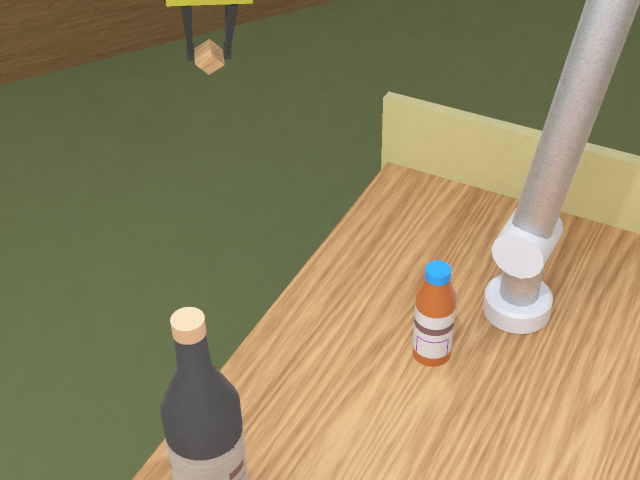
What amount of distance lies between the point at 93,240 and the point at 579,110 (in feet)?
6.022

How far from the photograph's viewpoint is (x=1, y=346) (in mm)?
2324

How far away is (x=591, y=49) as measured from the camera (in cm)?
97.3

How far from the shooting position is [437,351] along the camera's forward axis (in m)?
1.182

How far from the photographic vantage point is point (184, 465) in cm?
92.4

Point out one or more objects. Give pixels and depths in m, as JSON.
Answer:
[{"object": "bottle", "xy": [201, 409], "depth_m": 0.883}]

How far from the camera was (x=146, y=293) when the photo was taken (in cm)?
245.7

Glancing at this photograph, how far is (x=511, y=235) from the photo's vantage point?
45.32 inches

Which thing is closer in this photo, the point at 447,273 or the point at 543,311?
the point at 447,273

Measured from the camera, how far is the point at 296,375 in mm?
1192

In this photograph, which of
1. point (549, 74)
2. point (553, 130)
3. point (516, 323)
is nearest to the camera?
point (553, 130)

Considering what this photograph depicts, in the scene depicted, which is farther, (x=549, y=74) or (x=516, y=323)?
(x=549, y=74)

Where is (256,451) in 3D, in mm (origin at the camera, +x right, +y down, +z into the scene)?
(-73, 242, 1105)

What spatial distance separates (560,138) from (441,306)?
238 millimetres

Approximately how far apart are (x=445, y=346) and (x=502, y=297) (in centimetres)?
11.4

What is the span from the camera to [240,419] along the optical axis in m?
0.925

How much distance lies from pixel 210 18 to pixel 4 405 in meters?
1.778

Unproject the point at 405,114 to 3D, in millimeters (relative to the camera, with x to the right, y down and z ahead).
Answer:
(129, -190, 1462)
